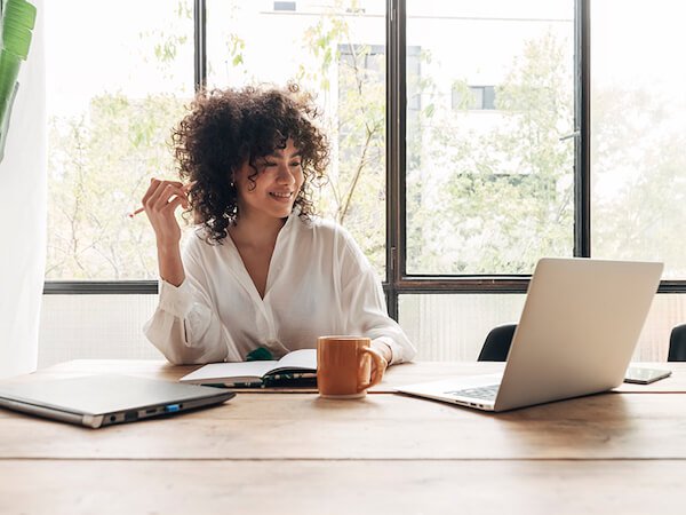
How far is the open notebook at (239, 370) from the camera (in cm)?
136.9
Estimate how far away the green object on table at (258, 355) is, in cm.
166.7
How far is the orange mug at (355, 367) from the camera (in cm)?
121.6
